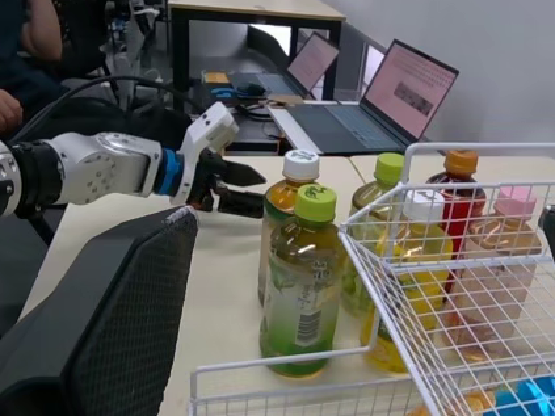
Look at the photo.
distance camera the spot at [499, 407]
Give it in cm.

From the viewpoint of this photo, the spot at [499, 407] is 25.8 cm away.

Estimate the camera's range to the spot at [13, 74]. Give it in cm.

The estimated depth of the spot at [13, 74] from the camera is 126.4 cm.

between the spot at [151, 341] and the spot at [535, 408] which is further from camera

Of the pair the spot at [151, 341] and the spot at [535, 408], the one farther out is the spot at [535, 408].

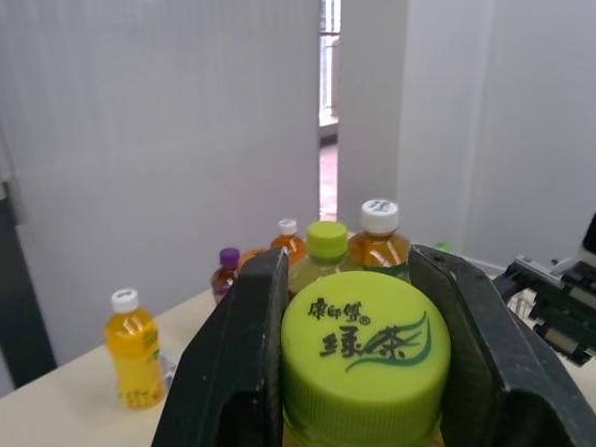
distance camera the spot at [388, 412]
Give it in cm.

From the viewpoint of this photo, the spot at [388, 412] is 6.3 cm away.

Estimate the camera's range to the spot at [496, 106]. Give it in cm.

The estimated depth of the spot at [496, 106] from the camera is 93.0 cm.

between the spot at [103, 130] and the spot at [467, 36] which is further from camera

Of the pair the spot at [103, 130] and the spot at [467, 36], the one farther out is the spot at [467, 36].

